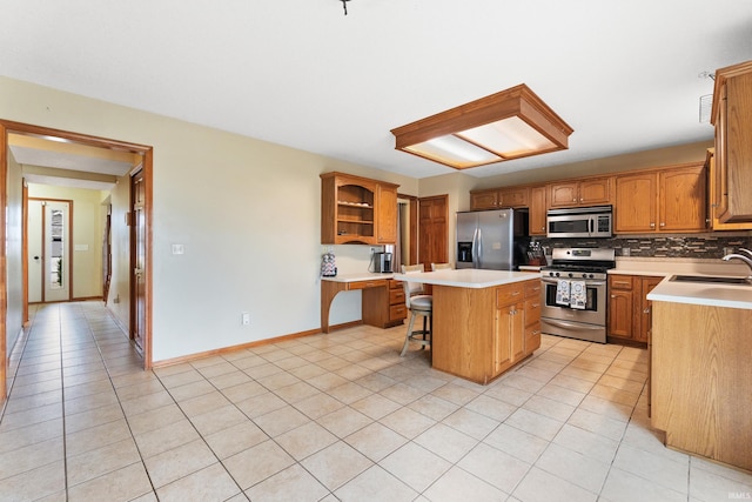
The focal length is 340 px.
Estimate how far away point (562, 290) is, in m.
4.295
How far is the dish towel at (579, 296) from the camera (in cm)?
417.6
